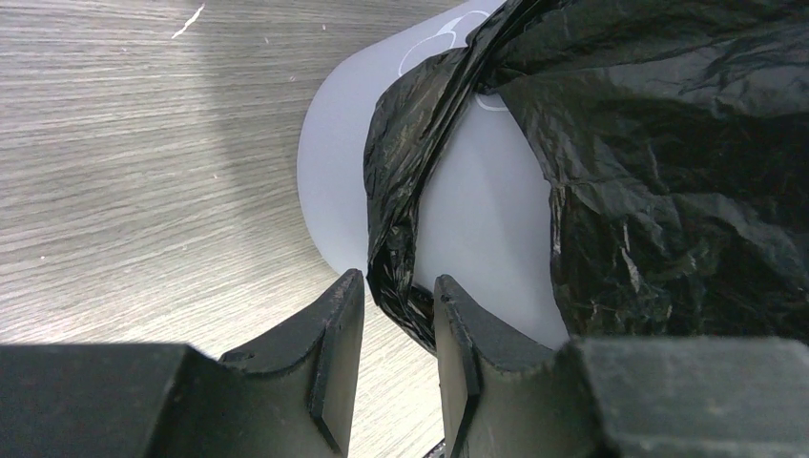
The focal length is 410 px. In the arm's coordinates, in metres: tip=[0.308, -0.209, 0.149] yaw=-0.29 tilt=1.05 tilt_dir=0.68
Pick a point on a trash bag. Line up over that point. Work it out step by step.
Trash bag: at (653, 88)
Spot straight below the gripper: (242, 248)
Gap right in the image ≈ 0.013 m
Gap up in the image ≈ 0.056 m
Image right, in the arm's axes = (cos(yaw), sin(yaw)) = (cos(-0.29), sin(-0.29)) = (0.958, -0.286)
Image up, in the arm's axes = (-sin(yaw), cos(yaw)) = (0.286, 0.958)
Move = gap right × image right + gap up × image up = 0.013 × (0.958, -0.286) + 0.056 × (0.286, 0.958) = (0.028, 0.050) m
New position = tip + move = (0.308, -0.209) + (0.028, 0.050) = (0.336, -0.159) m
Length of the move = √(0.028² + 0.050²) = 0.057 m
Already lined up (within 0.02 m)? 0.057 ≥ 0.02, so no
